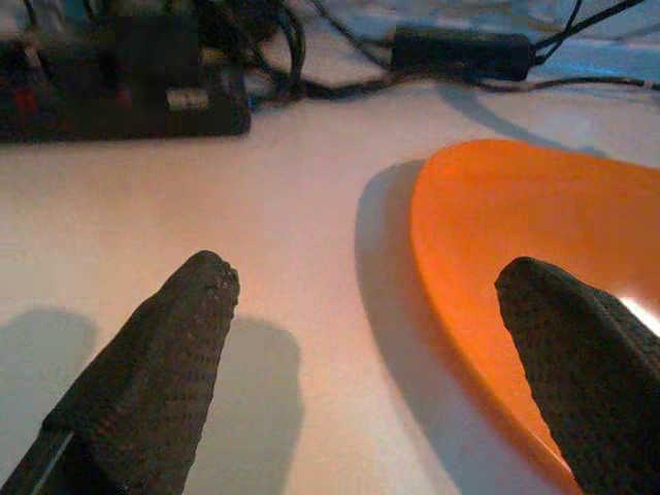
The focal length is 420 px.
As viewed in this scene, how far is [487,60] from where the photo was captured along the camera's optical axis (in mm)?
391

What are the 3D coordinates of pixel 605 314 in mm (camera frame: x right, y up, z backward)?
(47, -11, -72)

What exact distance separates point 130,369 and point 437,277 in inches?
4.98

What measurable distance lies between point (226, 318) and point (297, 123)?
22.2 centimetres

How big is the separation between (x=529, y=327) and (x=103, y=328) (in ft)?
0.47

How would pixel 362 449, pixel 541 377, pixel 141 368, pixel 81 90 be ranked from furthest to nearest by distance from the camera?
pixel 81 90
pixel 362 449
pixel 541 377
pixel 141 368

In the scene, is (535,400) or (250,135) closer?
(535,400)

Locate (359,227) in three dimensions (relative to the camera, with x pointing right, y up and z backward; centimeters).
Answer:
(1.3, 1.1, -20.9)

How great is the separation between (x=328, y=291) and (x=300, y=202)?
0.06 m

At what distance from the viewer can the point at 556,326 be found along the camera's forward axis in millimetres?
79

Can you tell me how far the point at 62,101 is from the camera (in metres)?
0.24

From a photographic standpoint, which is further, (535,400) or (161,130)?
(161,130)

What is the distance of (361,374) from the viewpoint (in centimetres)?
14.9

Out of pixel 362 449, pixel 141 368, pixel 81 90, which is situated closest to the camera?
pixel 141 368

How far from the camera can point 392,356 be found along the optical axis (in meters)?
0.15

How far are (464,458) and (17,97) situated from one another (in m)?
0.29

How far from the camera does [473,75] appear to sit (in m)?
0.39

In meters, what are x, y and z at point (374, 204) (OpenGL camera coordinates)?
(0.022, 0.023, -0.223)

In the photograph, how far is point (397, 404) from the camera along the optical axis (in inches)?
5.56

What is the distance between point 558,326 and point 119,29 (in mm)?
259

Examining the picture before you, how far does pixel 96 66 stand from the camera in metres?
0.24

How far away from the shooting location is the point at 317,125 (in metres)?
0.29

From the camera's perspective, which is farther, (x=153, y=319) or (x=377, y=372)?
(x=377, y=372)
